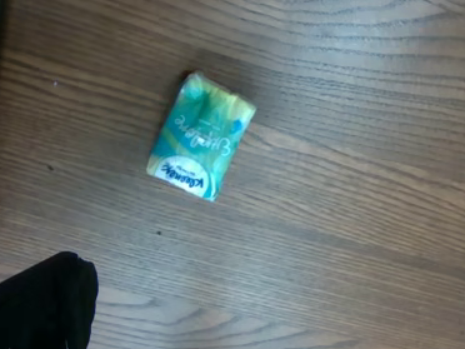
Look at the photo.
In this image, the depth of the teal packet at [210, 115] is roughly 263 mm.
The teal packet at [210, 115] has a width of 49 mm.
Based on the photo, the length of the teal packet at [210, 115] is estimated at 72 mm.
